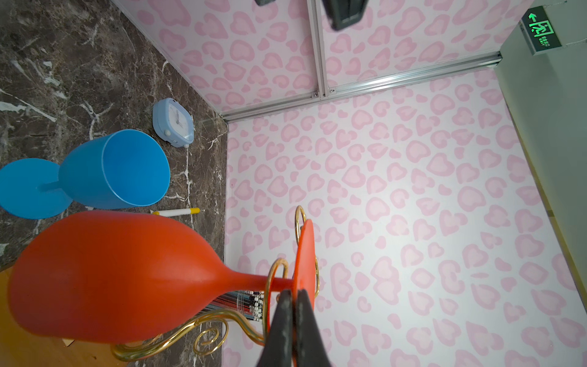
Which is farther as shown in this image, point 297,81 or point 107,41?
point 297,81

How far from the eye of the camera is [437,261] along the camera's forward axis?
0.588 metres

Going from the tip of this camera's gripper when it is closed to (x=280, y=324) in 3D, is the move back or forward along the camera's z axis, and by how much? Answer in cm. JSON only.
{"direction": "back", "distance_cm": 2.3}

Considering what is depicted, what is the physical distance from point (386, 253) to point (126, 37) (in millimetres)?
809

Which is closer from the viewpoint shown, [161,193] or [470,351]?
[161,193]

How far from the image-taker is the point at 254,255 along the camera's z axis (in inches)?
27.21

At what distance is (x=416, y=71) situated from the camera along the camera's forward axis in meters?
0.702

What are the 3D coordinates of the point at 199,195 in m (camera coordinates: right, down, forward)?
(-0.264, 0.031, 0.587)

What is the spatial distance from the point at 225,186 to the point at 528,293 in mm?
907

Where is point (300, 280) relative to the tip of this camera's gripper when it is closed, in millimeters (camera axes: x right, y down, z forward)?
(5, -8, 4)

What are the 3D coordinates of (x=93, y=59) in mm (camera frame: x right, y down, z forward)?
(-343, -202, 354)

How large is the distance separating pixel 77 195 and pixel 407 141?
2.579 feet

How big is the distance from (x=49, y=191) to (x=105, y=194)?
0.156 m

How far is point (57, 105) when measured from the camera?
300 millimetres

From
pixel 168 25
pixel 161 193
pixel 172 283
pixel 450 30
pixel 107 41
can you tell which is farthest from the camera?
pixel 450 30

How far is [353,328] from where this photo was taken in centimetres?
58.5

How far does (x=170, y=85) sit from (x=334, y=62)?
48.6 centimetres

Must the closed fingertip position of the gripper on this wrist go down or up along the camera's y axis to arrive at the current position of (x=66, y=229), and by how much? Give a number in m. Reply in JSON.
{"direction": "up", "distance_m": 0.028}

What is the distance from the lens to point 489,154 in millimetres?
627

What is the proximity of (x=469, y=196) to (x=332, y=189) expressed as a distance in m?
0.402

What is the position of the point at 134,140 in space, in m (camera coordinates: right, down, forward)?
(-0.191, -0.050, 0.249)

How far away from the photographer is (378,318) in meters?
0.579

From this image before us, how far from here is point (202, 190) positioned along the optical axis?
1.988 feet

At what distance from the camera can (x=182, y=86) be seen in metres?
0.575

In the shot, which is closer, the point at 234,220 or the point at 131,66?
the point at 131,66

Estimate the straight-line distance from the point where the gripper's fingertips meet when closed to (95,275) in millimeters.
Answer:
91

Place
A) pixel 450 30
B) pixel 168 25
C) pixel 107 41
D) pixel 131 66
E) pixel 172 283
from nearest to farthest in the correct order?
1. pixel 172 283
2. pixel 107 41
3. pixel 131 66
4. pixel 168 25
5. pixel 450 30
